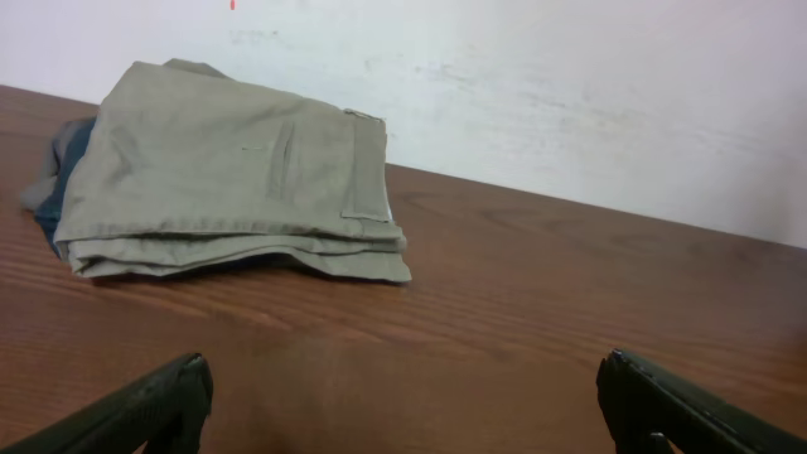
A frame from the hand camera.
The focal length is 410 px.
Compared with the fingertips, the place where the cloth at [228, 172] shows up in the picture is higher.
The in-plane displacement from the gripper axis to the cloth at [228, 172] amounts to 15.4 cm to the left and 4.0 cm down.
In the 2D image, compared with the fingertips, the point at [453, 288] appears higher.
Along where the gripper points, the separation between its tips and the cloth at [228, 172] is 26.8 cm.
